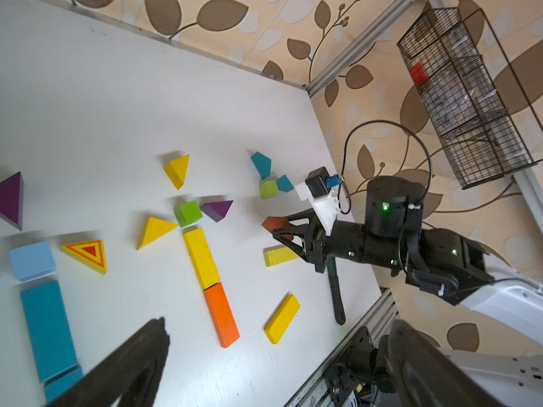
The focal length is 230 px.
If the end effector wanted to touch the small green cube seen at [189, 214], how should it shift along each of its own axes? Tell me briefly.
It's 143mm left, 92mm down and 256mm forward in the gripper's frame.
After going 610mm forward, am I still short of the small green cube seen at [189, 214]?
No
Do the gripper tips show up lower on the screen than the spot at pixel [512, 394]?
No.
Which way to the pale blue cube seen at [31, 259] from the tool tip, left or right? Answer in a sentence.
Horizontally, the pale blue cube seen at [31, 259] is offset from the gripper to the left.
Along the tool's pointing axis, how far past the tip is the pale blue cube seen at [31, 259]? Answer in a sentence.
Along where the gripper points, the separation between its tips and the pale blue cube seen at [31, 259] is 125mm.
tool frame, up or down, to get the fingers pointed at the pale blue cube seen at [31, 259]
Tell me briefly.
Shift down.
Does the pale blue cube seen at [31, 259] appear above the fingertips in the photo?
Yes.
